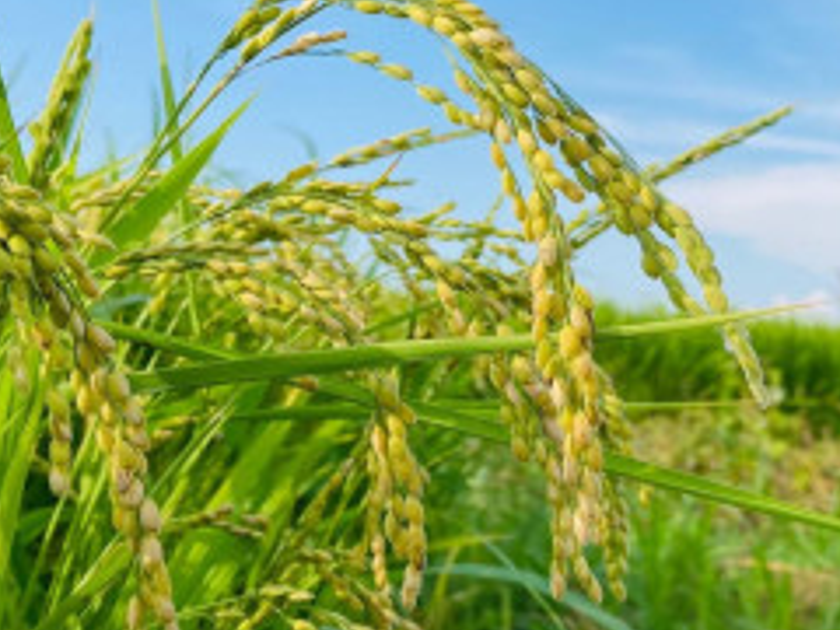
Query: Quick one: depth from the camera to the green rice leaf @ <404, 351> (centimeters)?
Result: 63.4 cm
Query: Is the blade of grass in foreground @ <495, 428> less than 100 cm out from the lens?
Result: Yes
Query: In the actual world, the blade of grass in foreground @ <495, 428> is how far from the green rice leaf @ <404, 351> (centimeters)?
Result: 6.8 cm
